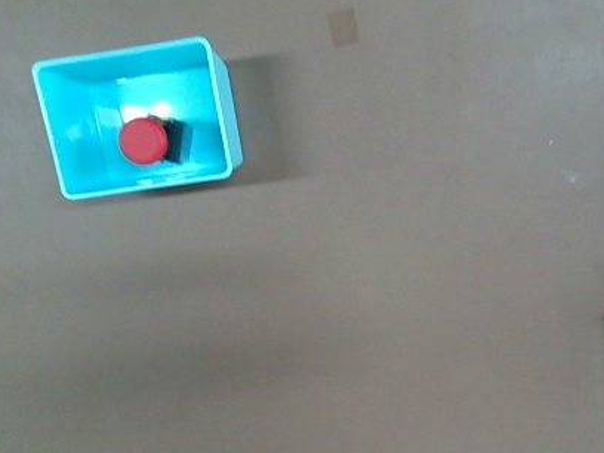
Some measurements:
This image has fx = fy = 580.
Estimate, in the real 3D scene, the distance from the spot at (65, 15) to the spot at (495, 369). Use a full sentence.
The actual distance between the spot at (65, 15) and the spot at (495, 369) is close to 51.2 centimetres.
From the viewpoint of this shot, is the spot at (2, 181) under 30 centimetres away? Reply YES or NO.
NO.
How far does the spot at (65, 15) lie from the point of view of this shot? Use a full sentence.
The distance between the lens and the spot at (65, 15) is 54.7 centimetres.
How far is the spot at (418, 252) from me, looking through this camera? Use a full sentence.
In camera coordinates, the spot at (418, 252) has a depth of 53.2 centimetres.
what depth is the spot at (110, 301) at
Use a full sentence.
The spot at (110, 301) appears at a camera distance of 57.9 centimetres.
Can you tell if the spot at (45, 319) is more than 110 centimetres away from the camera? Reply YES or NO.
NO.
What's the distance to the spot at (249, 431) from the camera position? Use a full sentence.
Along the camera's viewing axis, the spot at (249, 431) is 58.0 centimetres out.
